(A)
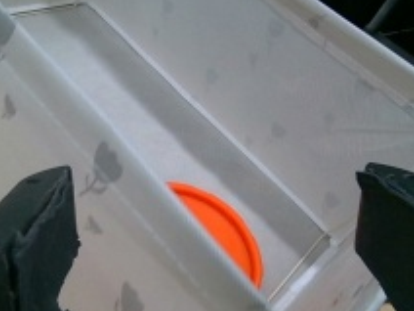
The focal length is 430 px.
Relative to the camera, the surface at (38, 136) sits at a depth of 220 millimeters.
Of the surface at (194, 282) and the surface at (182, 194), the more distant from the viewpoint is the surface at (182, 194).
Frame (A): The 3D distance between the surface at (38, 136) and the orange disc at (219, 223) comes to 220 millimeters.
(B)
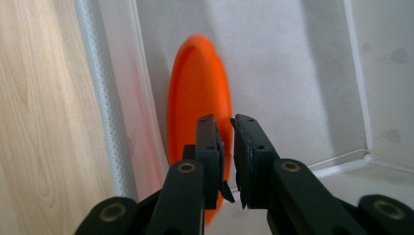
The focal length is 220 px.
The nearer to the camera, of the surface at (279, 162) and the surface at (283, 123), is the surface at (279, 162).
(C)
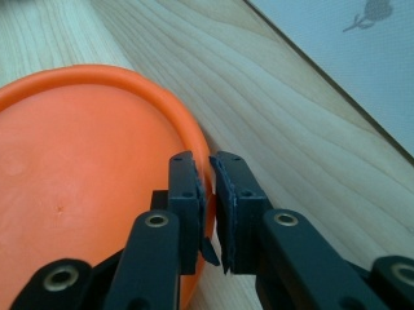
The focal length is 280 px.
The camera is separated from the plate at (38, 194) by 115 millimeters.
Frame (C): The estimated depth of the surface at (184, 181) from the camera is 84 millimeters.
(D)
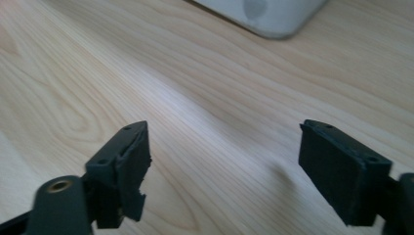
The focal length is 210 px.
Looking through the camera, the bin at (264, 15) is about 151 millimeters away.
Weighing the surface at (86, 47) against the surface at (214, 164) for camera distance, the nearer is the surface at (214, 164).
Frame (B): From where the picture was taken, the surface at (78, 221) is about 249 millimeters away.
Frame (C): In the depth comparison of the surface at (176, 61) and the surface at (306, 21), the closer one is the surface at (306, 21).
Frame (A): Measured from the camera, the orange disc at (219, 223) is 401 millimeters away.
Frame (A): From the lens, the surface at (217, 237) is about 392 millimeters away.
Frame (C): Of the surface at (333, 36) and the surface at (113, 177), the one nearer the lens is the surface at (113, 177).
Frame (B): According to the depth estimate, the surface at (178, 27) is 254 millimeters from the camera.
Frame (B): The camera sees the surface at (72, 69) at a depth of 241 millimeters.
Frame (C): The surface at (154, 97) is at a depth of 136 millimeters.
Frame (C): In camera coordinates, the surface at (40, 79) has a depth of 153 millimeters.
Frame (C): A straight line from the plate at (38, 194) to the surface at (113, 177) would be 33 millimeters long.
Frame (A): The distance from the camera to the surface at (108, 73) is 503 millimeters.
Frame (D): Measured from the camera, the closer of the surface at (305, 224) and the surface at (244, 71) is the surface at (305, 224).
